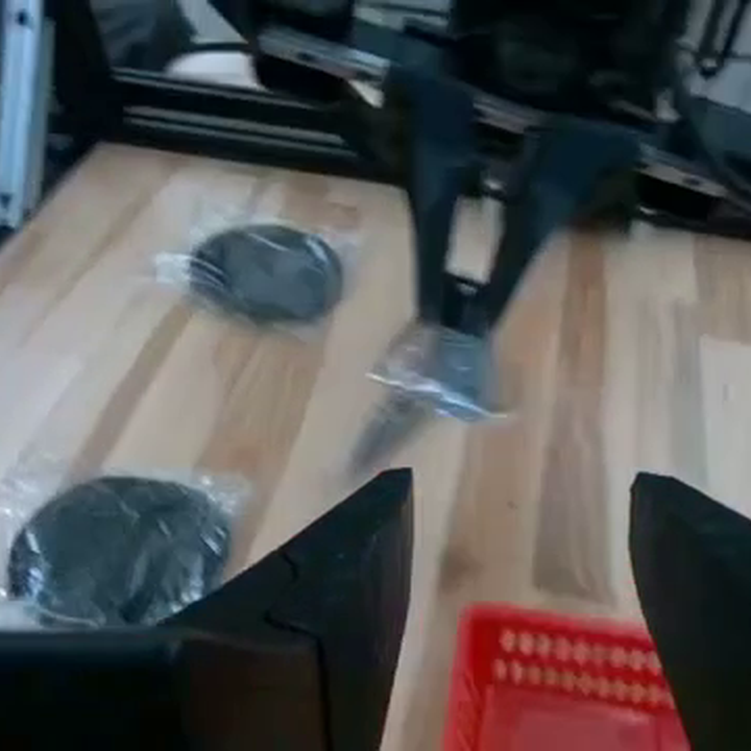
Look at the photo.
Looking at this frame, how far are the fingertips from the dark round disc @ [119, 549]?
Measured at the fingertips, my distance to the dark round disc @ [119, 549] is 26.2 cm.

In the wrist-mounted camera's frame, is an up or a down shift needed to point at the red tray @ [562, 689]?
For the fingers to point right at the red tray, the wrist-cam view says move down.

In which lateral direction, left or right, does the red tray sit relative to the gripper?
Relative to the gripper, the red tray is on the right.

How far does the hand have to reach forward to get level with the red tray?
The remaining forward travel before the fingers are even with the red tray is 11.7 cm.

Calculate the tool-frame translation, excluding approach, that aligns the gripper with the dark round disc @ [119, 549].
To line the gripper up with the dark round disc @ [119, 549] in its own frame, it should move 16.5 cm left and 12.4 cm down.

